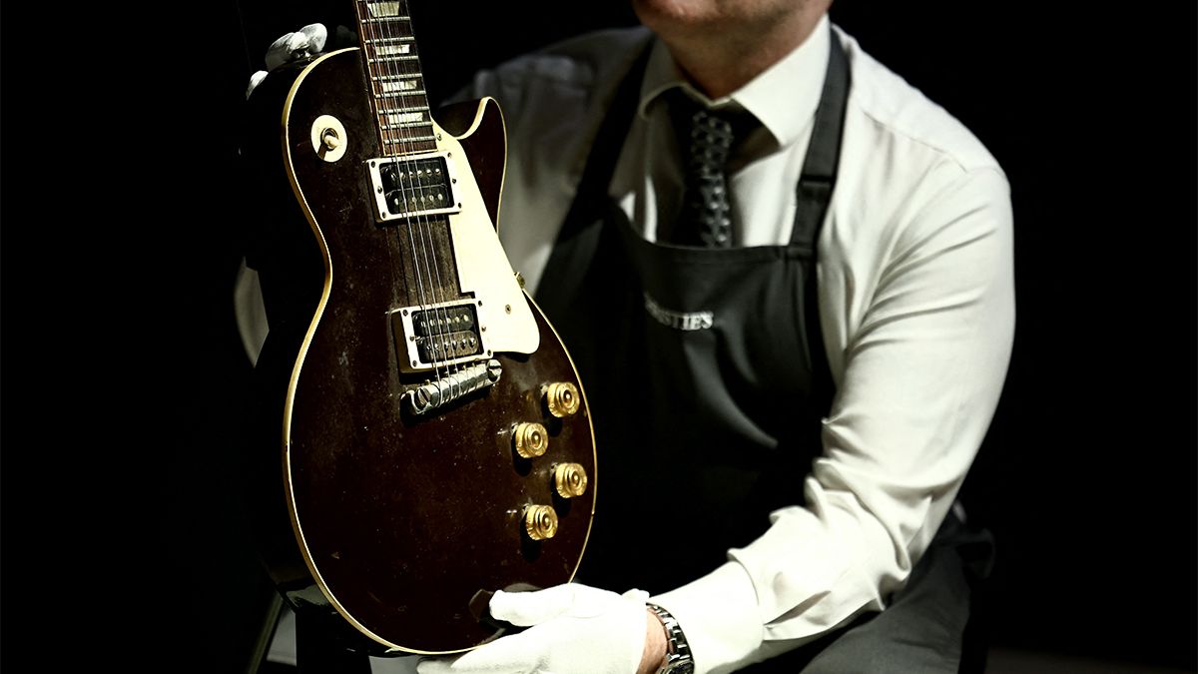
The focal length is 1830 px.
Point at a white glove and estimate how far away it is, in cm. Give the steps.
Location: (559, 633)
Opposite edges: (418, 664), (646, 619)
Span in pixels = √((646 − 418)² + (664 − 619)²) = 232 px
True span ≈ 16.7 cm
Depth = focal length × true span / span in pixels = 1830 × 16.7 / 232 = 131.7 cm
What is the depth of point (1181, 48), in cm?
166.5
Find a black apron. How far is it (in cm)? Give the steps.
Location: (694, 365)
Opposite edges: (646, 49), (675, 586)
Span in pixels = √((675 − 646)² + (586 − 49)²) = 538 px
True span ≈ 46.4 cm
Depth = focal length × true span / span in pixels = 1830 × 46.4 / 538 = 157.8 cm
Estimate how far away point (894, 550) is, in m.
1.444
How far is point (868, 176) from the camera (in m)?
1.529
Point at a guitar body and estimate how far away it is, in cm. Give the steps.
Location: (364, 385)
Opposite edges: (354, 49), (450, 649)
Span in pixels = √((450 − 354)² + (649 − 49)²) = 608 px
True span ≈ 42.2 cm
Depth = focal length × true span / span in pixels = 1830 × 42.2 / 608 = 127.0 cm
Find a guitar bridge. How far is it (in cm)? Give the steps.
Location: (451, 386)
Opposite edges: (407, 404), (502, 365)
Span in pixels = √((502 − 407)² + (404 − 365)²) = 103 px
True span ≈ 7.2 cm
Depth = focal length × true span / span in pixels = 1830 × 7.2 / 103 = 127.9 cm
